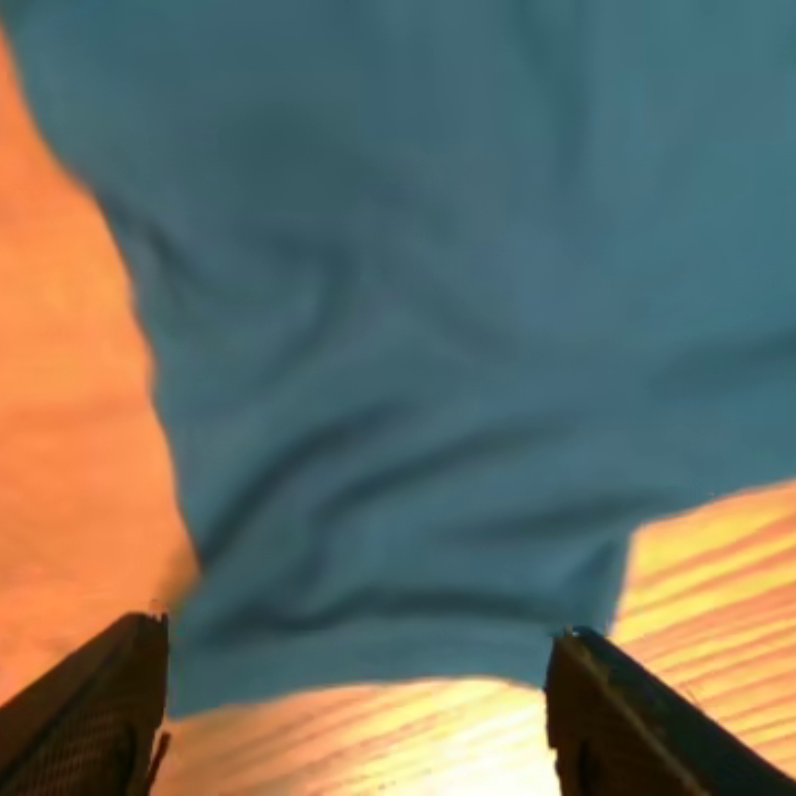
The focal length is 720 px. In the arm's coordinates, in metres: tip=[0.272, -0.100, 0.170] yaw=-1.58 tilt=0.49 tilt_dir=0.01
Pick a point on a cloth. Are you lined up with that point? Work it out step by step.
Cloth: pixel (593, 262)
Spot straight below the gripper: (365, 506)
Error right in the image ≈ 0.084 m
Error up in the image ≈ 0.092 m
Image right, in the arm's axes = (cos(yaw), sin(yaw)) = (cos(-1.58), sin(-1.58)) = (-0.009, -1.000)
Image up, in the arm's axes = (-sin(yaw), cos(yaw)) = (1.000, -0.009)
Move = error right * image right + error up * image up = 0.084 * (-0.009, -1.000) + 0.092 * (1.000, -0.009) = (0.091, -0.085) m
Goal = tip + move = (0.272, -0.100) + (0.091, -0.085) = (0.363, -0.185) m
Length of the move = sqrt(0.091^2 + (-0.085)^2) = 0.125 m
Lined up (within 0.02 m)? 0.125 >= 0.02, so no
